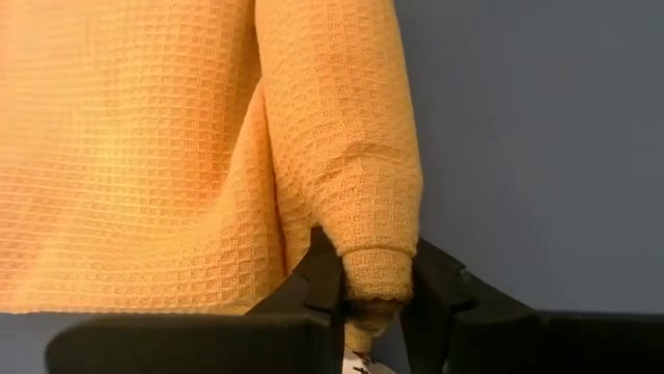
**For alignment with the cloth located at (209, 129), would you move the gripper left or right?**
Left

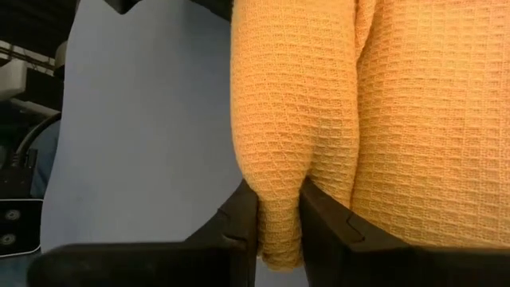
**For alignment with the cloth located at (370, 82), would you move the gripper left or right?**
Right

